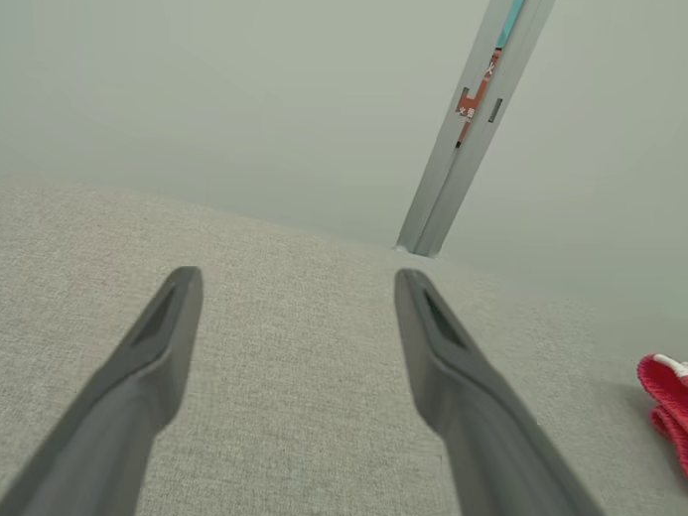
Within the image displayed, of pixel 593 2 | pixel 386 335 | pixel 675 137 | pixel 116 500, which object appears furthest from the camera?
pixel 675 137

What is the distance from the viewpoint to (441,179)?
2.540 feet

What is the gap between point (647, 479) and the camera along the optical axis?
11.74 inches

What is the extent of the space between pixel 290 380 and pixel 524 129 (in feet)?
1.989

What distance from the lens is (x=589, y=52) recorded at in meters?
0.695

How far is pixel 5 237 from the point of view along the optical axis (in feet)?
1.061

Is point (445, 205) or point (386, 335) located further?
point (445, 205)

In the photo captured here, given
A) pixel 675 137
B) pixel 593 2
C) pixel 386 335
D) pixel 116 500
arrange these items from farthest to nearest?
pixel 675 137
pixel 593 2
pixel 386 335
pixel 116 500

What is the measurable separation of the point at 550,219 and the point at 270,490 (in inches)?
28.24

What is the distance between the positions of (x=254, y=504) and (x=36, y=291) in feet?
0.628

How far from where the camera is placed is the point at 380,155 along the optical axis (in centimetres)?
74.9

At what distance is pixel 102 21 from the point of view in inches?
25.01

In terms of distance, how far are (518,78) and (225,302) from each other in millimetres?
575

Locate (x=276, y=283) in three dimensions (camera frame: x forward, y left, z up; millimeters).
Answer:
(365, 51, -19)

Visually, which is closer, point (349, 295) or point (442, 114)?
point (349, 295)

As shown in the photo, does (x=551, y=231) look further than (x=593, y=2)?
Yes

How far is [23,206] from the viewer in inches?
14.52

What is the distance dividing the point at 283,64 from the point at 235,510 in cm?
61.1

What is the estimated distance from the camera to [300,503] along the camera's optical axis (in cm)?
21.8

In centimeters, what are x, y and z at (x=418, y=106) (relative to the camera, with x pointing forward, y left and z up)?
(71.8, -10.7, 22.0)

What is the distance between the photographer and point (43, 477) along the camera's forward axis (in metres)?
0.058

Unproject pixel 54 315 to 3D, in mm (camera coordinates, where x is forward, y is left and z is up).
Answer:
(269, 172, -34)

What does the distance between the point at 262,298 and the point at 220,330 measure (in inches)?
1.98
